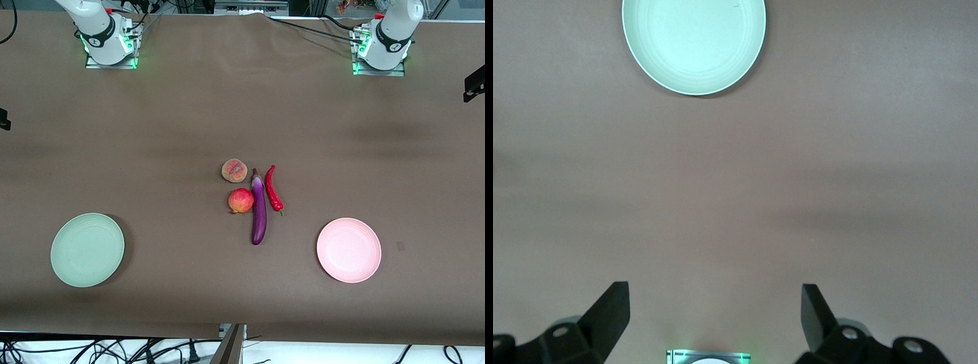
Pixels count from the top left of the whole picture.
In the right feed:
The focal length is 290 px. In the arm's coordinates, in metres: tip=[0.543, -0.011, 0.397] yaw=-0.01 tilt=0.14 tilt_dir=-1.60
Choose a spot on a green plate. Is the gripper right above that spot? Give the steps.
Green plate: pixel (694, 42)
Spot straight below the gripper: (729, 161)
Error right in the image ~ -0.054 m
Error up in the image ~ 0.203 m
Image right, in the arm's axes = (cos(yaw), sin(yaw)) = (cos(-0.01), sin(-0.01)) = (1.000, -0.010)
Image up, in the arm's axes = (-sin(yaw), cos(yaw)) = (0.010, 1.000)
Move = error right * image right + error up * image up = -0.054 * (1.000, -0.010) + 0.203 * (0.010, 1.000) = (-0.052, 0.204) m
Goal = tip + move = (0.543, -0.011) + (-0.052, 0.204) = (0.491, 0.193) m
Distance to move = sqrt((-0.052)**2 + 0.204**2) = 0.211 m
Lined up (within 0.02 m)? 0.211 >= 0.02, so no
